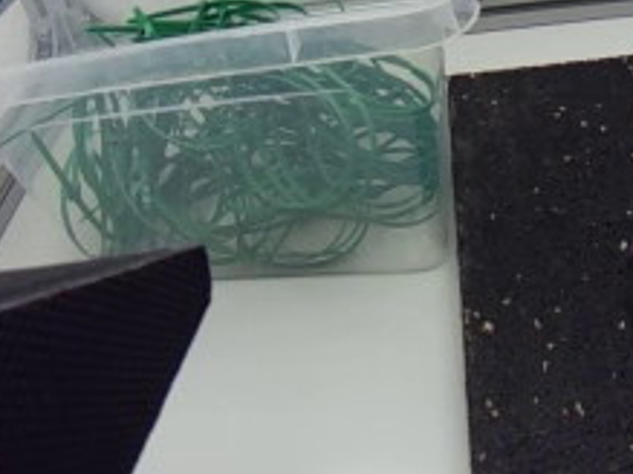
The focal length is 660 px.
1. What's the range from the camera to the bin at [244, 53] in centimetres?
25.2 centimeters
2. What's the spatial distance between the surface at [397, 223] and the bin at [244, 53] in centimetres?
13.2 centimeters
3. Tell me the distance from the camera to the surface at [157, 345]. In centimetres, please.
10.3 centimeters
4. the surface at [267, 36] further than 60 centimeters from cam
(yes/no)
no
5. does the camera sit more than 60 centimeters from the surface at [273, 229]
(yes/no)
no
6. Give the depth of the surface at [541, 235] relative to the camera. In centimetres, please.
35.2 centimeters
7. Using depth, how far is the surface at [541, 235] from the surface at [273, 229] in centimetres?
14.8 centimeters
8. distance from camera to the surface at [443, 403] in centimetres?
31.1 centimeters
